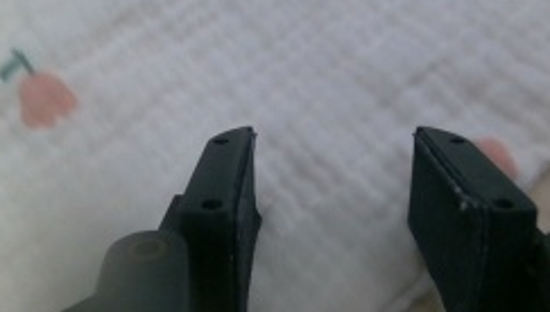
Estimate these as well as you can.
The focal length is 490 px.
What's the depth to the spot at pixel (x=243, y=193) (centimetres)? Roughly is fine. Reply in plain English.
It's 8 cm away.
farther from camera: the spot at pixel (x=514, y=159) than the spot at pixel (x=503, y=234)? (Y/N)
Y
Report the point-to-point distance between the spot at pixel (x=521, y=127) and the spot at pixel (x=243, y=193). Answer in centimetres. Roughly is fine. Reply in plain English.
approx 8 cm
